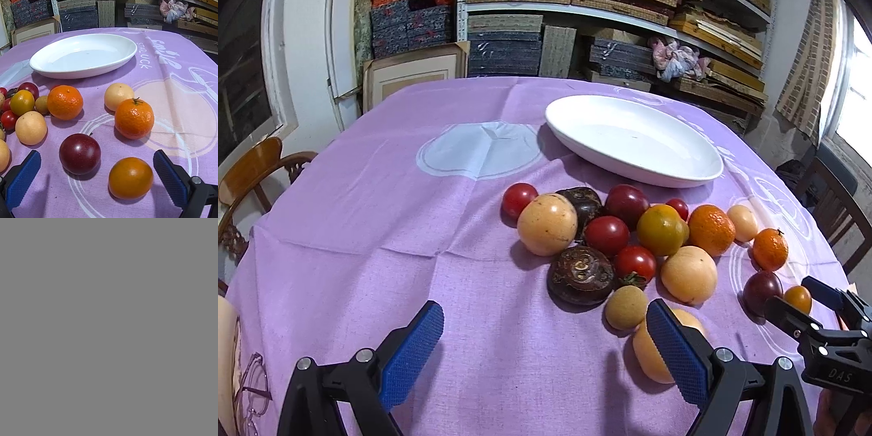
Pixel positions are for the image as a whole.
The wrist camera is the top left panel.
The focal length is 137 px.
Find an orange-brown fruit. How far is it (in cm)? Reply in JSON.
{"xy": [130, 178], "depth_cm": 9.6}
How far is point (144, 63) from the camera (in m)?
0.29
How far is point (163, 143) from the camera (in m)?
0.15
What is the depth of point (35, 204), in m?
0.11
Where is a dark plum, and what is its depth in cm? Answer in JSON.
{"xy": [79, 153], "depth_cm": 11.6}
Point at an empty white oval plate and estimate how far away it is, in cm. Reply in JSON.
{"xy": [83, 55], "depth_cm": 32.8}
